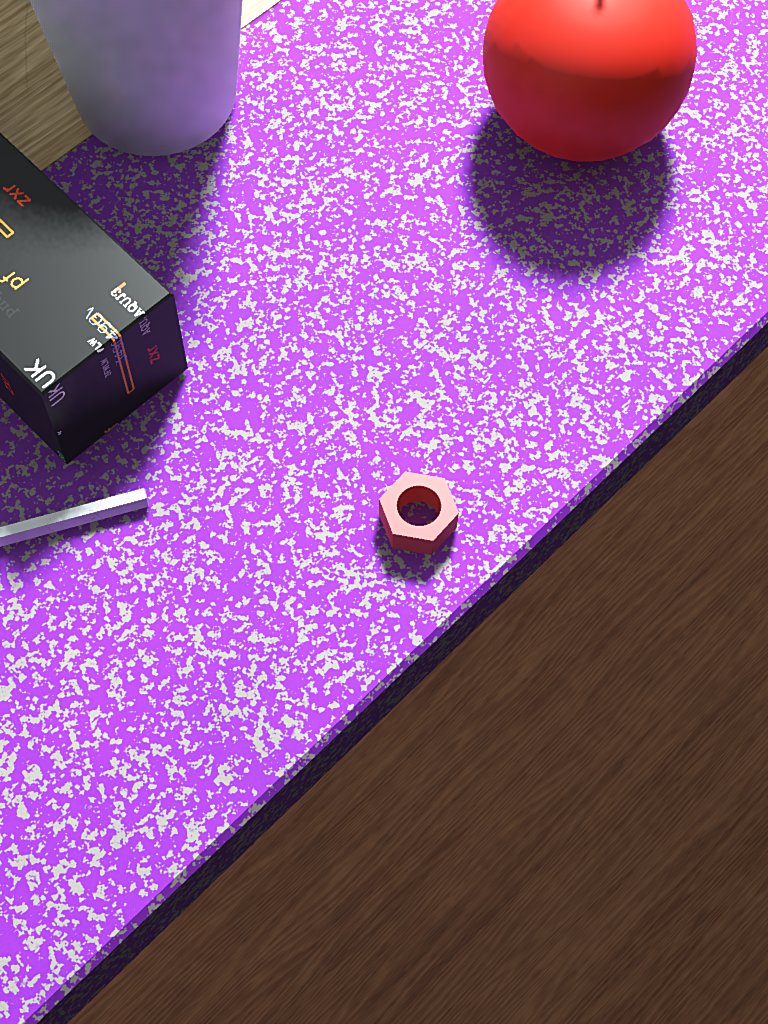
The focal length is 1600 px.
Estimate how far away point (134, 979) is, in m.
1.041
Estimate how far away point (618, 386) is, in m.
0.468
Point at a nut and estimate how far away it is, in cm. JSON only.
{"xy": [427, 494], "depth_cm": 44.6}
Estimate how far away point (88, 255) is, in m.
0.434
